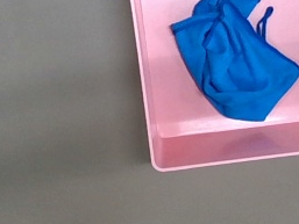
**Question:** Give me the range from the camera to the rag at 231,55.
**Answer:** 23.5 in

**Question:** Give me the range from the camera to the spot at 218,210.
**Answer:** 27.0 in

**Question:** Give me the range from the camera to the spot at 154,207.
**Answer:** 26.9 in

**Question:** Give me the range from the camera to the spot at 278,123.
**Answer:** 25.7 in

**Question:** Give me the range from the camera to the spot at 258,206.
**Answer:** 27.0 in

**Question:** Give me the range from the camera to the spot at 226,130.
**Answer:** 25.8 in

